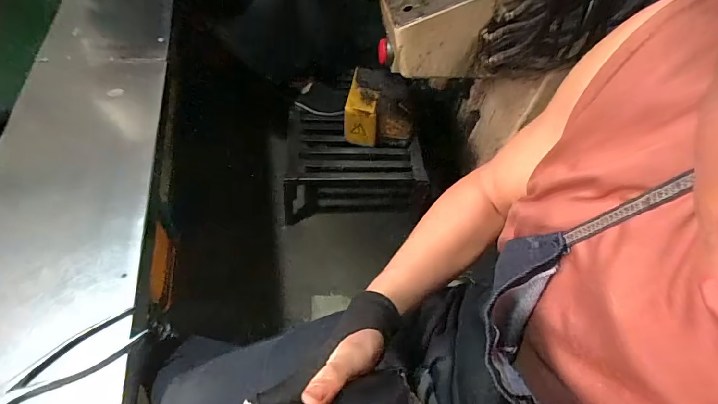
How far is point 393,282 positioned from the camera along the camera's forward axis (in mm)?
371

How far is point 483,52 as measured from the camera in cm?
86.3

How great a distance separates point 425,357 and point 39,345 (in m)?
0.435

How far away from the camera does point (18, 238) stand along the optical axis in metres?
0.517

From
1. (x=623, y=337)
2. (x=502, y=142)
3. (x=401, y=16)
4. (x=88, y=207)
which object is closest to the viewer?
(x=623, y=337)

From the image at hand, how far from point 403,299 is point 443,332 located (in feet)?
0.544

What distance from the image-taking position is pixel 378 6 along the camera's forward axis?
1524 mm

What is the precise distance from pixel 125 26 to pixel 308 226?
81.4cm

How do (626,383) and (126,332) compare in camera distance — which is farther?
(126,332)

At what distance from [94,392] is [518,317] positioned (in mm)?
440

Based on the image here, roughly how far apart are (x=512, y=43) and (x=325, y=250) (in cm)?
99.7

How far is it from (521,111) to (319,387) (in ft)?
3.302

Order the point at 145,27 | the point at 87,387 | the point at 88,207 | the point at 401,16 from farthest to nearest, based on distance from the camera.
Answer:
1. the point at 145,27
2. the point at 401,16
3. the point at 88,207
4. the point at 87,387

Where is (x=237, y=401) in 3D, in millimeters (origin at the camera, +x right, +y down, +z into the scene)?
(-129, 211, 408)

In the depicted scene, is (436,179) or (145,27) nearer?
(145,27)

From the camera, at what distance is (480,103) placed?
4.271ft

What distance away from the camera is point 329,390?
0.850 ft

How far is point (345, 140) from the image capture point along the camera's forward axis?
1306 mm

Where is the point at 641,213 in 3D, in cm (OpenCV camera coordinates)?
(16.5, 0.7, 22.5)

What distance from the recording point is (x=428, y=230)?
0.405m

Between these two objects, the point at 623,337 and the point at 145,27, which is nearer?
the point at 623,337

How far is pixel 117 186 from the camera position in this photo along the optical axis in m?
0.571

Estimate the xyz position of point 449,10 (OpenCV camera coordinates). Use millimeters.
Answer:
(182, -385, 775)
